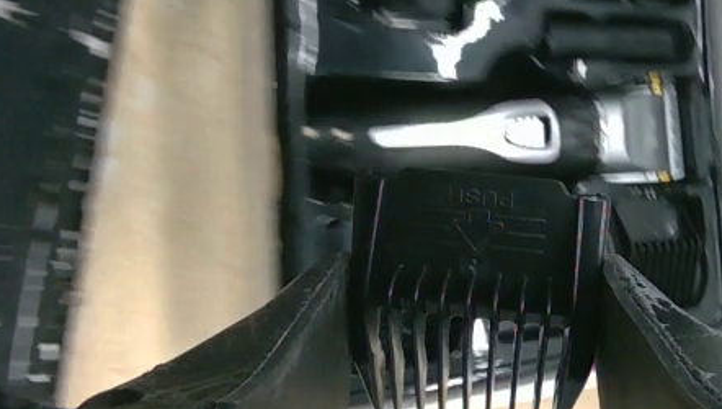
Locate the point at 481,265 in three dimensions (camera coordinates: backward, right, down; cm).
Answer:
(-12.8, 2.2, 1.1)

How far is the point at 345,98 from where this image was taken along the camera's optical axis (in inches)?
10.38

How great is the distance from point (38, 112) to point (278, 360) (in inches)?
8.48

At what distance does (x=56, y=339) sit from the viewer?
27.4 cm

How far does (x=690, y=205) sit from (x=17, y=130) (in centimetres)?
26.8

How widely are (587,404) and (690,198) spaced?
114mm

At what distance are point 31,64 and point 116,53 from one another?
0.092 ft

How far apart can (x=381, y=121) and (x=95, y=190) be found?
0.352ft

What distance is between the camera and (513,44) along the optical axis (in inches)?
10.94

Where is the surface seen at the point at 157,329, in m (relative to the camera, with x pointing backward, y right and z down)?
(-0.286, -0.074, 0.046)

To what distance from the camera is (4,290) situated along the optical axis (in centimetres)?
26.9

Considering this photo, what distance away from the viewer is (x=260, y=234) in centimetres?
29.7

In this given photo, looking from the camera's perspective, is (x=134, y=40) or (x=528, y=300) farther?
(x=134, y=40)

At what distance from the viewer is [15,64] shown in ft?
0.89

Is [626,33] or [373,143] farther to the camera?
[626,33]

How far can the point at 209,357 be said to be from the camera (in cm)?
9.3

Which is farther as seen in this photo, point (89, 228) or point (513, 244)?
point (89, 228)

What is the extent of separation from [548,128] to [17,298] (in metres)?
0.20

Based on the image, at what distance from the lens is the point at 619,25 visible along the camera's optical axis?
292 millimetres

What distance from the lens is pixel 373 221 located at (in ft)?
0.44

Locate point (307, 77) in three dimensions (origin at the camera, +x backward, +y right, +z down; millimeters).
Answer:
(-251, -17, -44)

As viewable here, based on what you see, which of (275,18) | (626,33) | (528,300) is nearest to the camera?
(528,300)

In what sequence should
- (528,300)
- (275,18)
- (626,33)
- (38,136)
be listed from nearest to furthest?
(528,300), (275,18), (38,136), (626,33)
